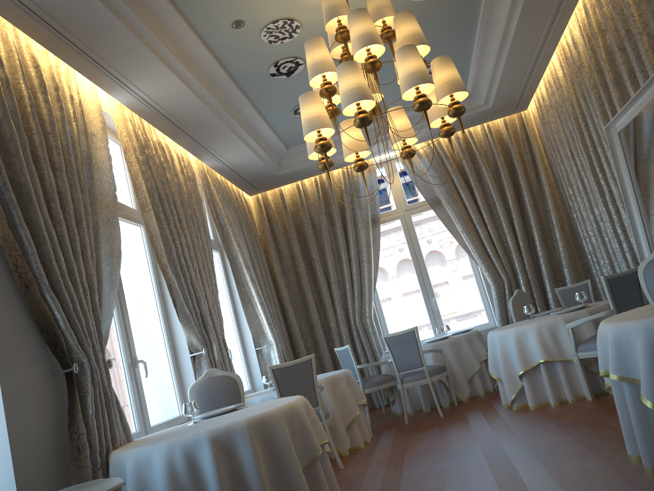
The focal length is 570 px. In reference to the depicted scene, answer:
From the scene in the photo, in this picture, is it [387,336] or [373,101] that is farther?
[387,336]

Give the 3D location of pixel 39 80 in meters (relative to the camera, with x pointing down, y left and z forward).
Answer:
(-1.33, 2.32, 4.57)

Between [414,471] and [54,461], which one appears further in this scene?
[414,471]

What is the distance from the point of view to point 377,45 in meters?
4.52

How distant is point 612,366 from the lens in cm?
330

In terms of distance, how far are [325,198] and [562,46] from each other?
4434 millimetres

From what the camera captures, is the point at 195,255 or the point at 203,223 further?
the point at 203,223

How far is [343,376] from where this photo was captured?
644 cm

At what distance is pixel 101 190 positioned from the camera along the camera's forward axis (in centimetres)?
520

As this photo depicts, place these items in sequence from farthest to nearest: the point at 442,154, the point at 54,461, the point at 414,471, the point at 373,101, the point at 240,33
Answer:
the point at 442,154
the point at 240,33
the point at 414,471
the point at 373,101
the point at 54,461

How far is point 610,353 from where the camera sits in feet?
10.9

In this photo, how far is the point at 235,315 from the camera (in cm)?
861

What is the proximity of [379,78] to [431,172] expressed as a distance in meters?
2.57

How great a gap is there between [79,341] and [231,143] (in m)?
4.16

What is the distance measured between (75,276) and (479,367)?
536 cm

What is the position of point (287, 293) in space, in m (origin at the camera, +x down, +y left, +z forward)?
(0.82, 0.67, 9.68)

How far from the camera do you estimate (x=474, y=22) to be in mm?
6653

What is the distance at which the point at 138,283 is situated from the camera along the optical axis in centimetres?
642

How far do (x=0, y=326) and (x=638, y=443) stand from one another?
3899 millimetres

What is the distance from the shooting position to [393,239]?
648 inches

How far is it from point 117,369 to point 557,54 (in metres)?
15.0

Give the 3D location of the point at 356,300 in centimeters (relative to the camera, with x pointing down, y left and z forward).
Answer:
(92, -49, 940)

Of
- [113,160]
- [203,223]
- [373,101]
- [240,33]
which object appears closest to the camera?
[373,101]
